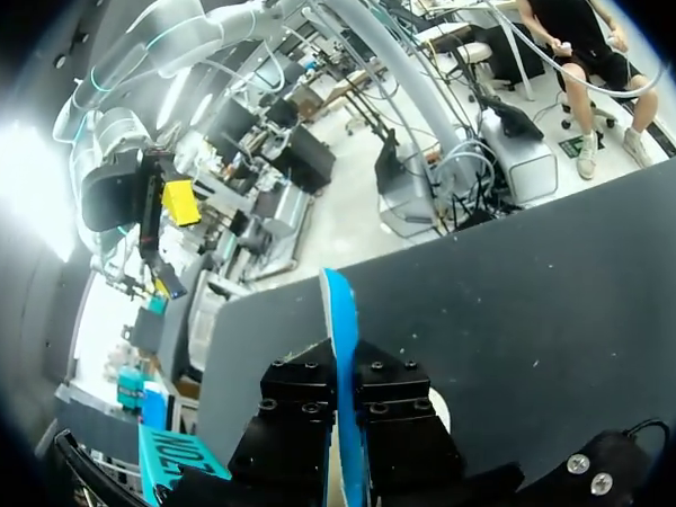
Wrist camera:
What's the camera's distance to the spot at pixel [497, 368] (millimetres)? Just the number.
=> 134
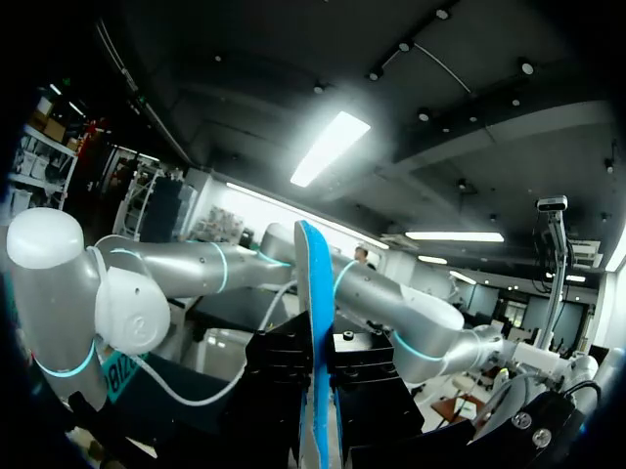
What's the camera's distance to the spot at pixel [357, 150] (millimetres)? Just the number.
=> 2875
